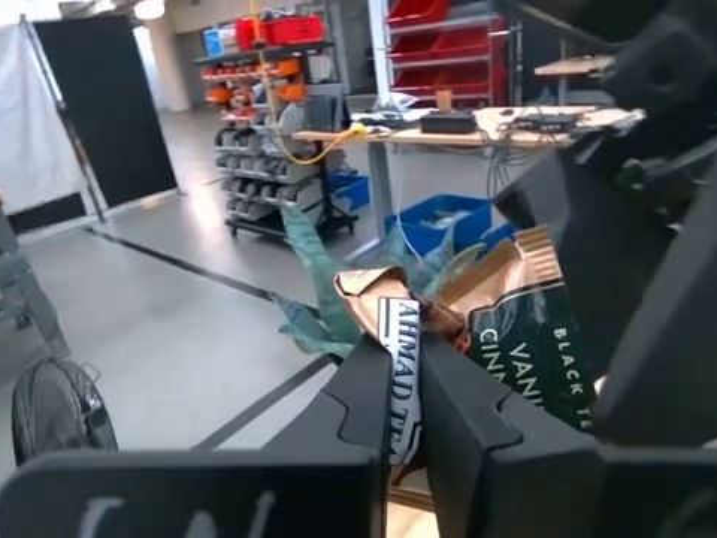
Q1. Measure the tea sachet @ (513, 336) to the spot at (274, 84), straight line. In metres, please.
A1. 2.90

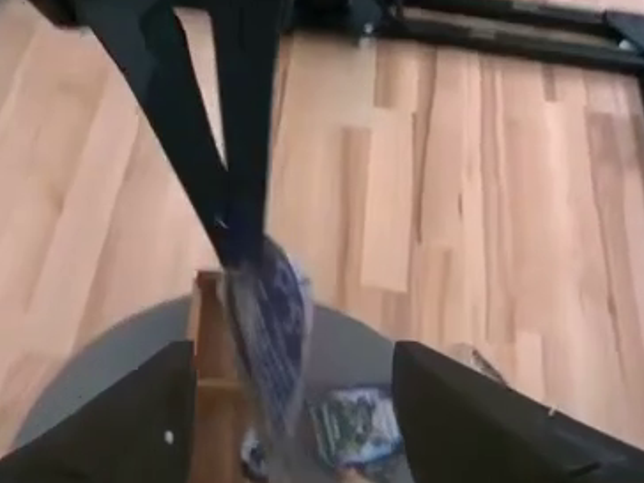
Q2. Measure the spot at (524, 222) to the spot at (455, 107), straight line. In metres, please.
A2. 0.14

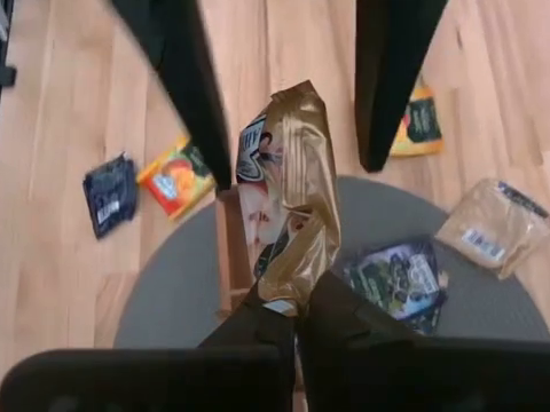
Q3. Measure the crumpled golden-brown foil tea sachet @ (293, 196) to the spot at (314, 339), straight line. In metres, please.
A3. 0.04

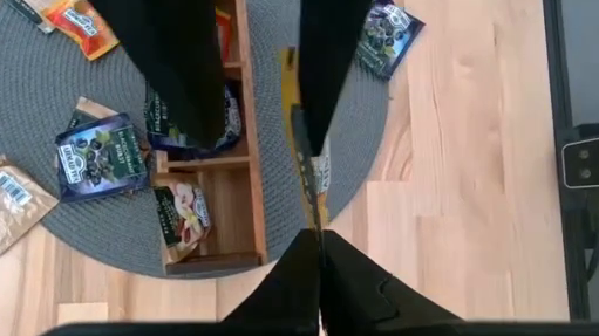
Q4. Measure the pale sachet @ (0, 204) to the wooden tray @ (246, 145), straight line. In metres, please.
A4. 0.21

